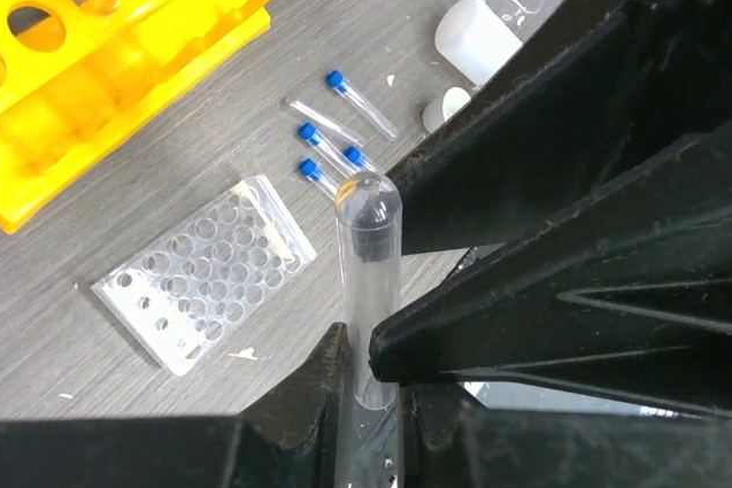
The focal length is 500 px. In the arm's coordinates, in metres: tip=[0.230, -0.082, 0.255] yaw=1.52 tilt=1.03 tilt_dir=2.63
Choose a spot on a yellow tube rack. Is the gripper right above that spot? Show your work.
Yellow tube rack: pixel (43, 129)
Going straight down, the gripper lands at: (370, 335)
Gap right in the image ~ -0.072 m
Gap up in the image ~ 0.104 m
Image right, in the arm's axes = (cos(yaw), sin(yaw)) = (cos(1.52), sin(1.52)) = (0.051, 0.999)
Image up, in the arm's axes = (-sin(yaw), cos(yaw)) = (-0.999, 0.051)
Move = gap right * image right + gap up * image up = -0.072 * (0.051, 0.999) + 0.104 * (-0.999, 0.051) = (-0.108, -0.067) m
Target = tip + move = (0.230, -0.082) + (-0.108, -0.067) = (0.122, -0.149) m
Length of the move = sqrt((-0.108)**2 + (-0.067)**2) = 0.127 m
Lined up (within 0.02 m)? 0.127 >= 0.02, so no
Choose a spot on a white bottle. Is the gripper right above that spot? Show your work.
White bottle: pixel (475, 40)
Going straight down, the gripper lands at: (370, 335)
Gap right in the image ~ 0.265 m
Gap up in the image ~ 0.244 m
Image right, in the arm's axes = (cos(yaw), sin(yaw)) = (cos(1.52), sin(1.52)) = (0.051, 0.999)
Image up, in the arm's axes = (-sin(yaw), cos(yaw)) = (-0.999, 0.051)
Move = gap right * image right + gap up * image up = 0.265 * (0.051, 0.999) + 0.244 * (-0.999, 0.051) = (-0.230, 0.277) m
Target = tip + move = (0.230, -0.082) + (-0.230, 0.277) = (0.000, 0.195) m
Length of the move = sqrt((-0.230)**2 + 0.277**2) = 0.360 m
Lined up (within 0.02 m)? 0.360 >= 0.02, so no
